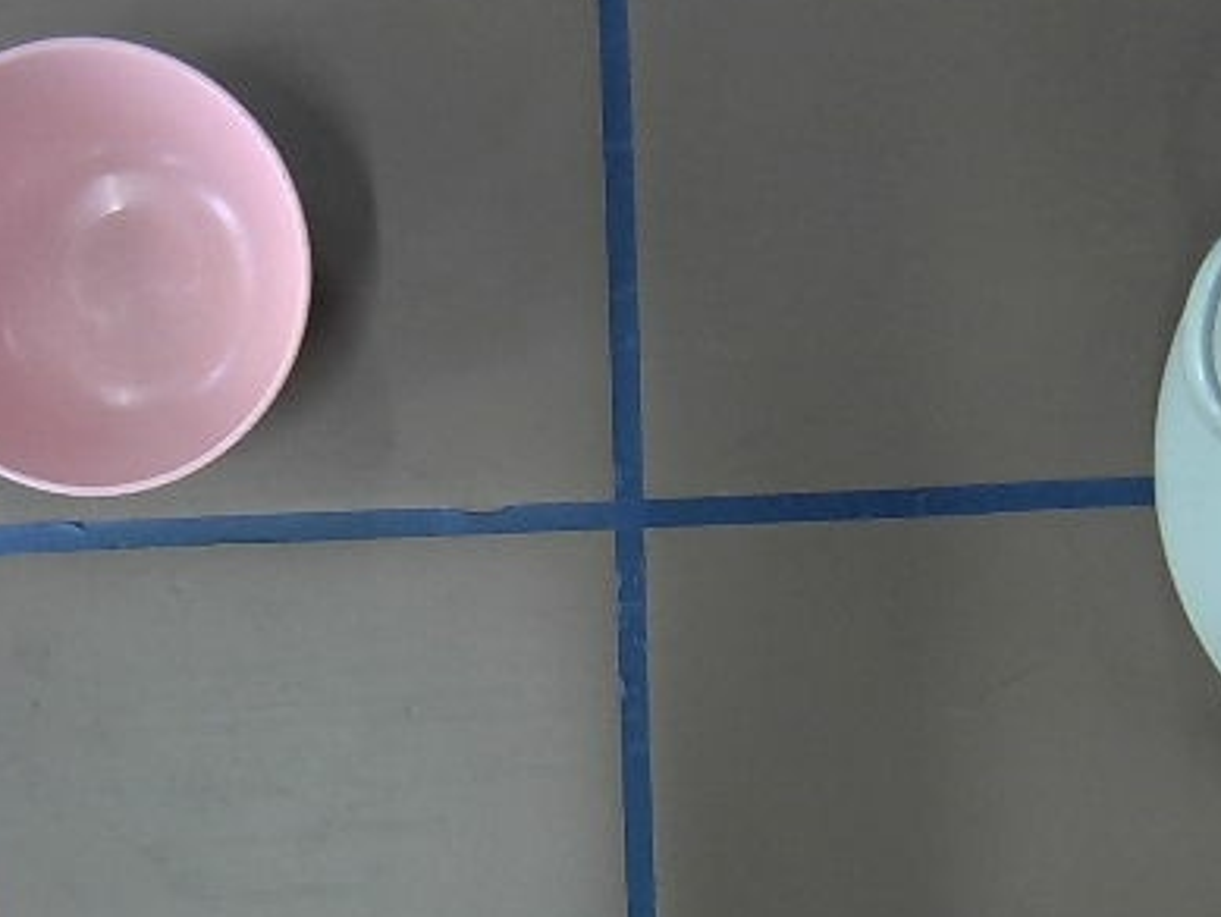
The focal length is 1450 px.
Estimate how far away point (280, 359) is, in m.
0.445
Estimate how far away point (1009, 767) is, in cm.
50.1
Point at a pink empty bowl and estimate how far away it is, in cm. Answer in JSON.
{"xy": [89, 265], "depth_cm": 48.1}
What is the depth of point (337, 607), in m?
0.501
